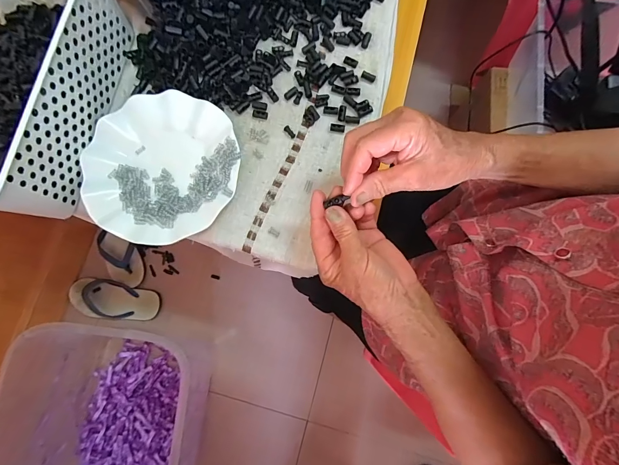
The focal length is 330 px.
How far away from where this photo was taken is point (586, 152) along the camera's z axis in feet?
1.029

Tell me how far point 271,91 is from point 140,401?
0.769 meters

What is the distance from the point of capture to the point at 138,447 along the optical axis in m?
0.749

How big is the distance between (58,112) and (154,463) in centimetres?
76.4

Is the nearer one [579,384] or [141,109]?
[579,384]

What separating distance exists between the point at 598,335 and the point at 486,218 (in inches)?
6.20

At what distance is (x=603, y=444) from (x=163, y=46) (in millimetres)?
534

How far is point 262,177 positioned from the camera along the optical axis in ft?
1.340

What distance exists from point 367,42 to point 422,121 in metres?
0.218

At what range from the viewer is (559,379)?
225 mm

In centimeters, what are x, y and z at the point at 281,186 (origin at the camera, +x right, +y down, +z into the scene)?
(-3.4, -5.6, 40.6)

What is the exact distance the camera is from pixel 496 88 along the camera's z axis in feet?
2.351

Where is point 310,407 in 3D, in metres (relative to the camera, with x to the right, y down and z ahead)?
(0.002, 0.432, 0.823)

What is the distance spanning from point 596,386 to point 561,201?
0.630 ft

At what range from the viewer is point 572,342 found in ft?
0.798

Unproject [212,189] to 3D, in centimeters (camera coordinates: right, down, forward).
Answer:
(-11.3, -5.0, 38.7)

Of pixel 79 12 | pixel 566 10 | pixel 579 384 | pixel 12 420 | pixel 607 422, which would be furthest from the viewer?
pixel 12 420

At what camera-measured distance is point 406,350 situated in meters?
0.316

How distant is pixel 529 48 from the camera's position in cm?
63.4

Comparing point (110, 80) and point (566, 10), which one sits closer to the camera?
point (110, 80)

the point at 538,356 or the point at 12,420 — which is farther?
the point at 12,420

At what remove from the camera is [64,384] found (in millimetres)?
816

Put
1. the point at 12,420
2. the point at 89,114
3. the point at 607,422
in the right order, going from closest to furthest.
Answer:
the point at 607,422 → the point at 89,114 → the point at 12,420
